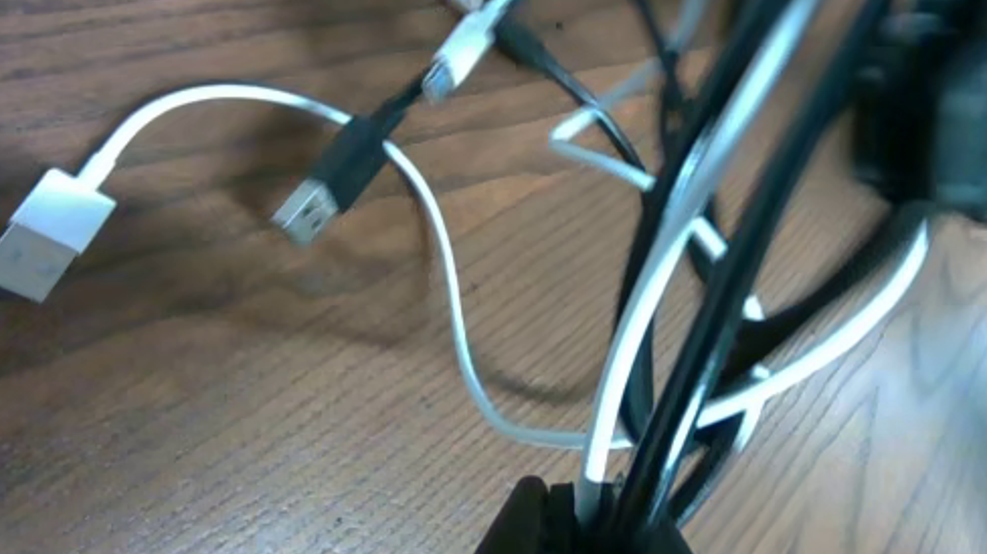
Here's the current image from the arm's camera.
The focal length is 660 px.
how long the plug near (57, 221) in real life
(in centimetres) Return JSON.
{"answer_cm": 2.6}
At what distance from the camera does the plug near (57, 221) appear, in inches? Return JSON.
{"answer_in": 5.5}
